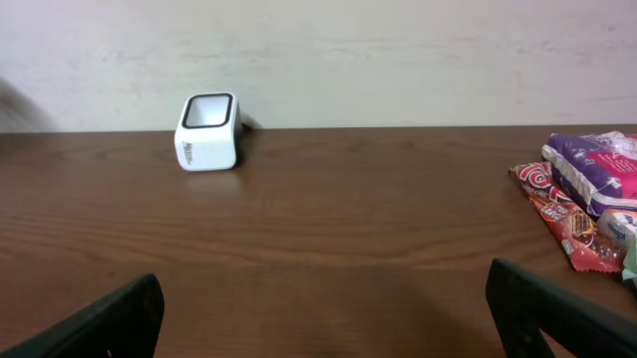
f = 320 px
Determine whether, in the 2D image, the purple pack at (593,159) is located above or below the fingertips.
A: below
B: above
B
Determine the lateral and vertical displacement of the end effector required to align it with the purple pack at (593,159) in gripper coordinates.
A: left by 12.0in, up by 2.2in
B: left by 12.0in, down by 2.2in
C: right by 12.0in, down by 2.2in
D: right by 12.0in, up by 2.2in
C
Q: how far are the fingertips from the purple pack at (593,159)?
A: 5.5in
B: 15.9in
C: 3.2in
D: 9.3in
B
